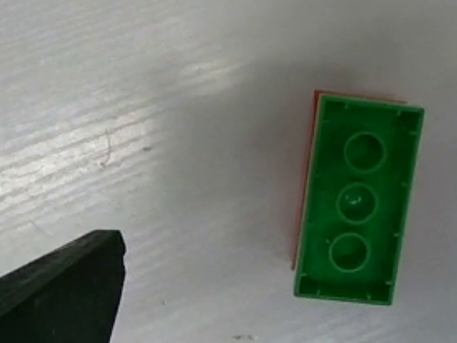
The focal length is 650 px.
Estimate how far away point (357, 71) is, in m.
0.22
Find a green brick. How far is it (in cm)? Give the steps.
Pixel: (364, 141)
Edges: (343, 299), (371, 100)
Size in pixels = sqrt((371 - 343)^2 + (299 - 100)^2) = 201 px
Physical size: about 6.4 cm
Depth = focal length * physical size / size in pixels = 650 * 6.4 / 201 = 20.7 cm
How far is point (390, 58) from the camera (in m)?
0.22
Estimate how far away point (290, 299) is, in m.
0.24
